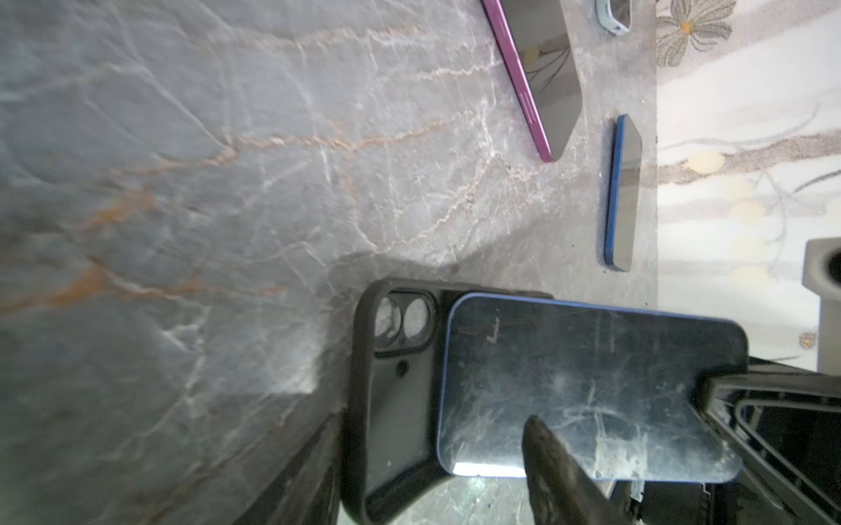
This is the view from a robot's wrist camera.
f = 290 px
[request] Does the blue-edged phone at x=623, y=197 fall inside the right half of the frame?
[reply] Yes.
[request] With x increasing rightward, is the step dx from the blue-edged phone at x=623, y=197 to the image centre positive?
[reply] No.
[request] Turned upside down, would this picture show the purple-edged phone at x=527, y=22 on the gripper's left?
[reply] Yes.
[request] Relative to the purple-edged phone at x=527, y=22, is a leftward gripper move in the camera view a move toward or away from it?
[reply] Away from.
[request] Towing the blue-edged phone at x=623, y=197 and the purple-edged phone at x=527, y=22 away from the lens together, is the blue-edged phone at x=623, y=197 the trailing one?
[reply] No.
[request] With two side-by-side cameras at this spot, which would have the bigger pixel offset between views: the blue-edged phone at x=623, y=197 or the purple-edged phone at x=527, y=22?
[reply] The purple-edged phone.
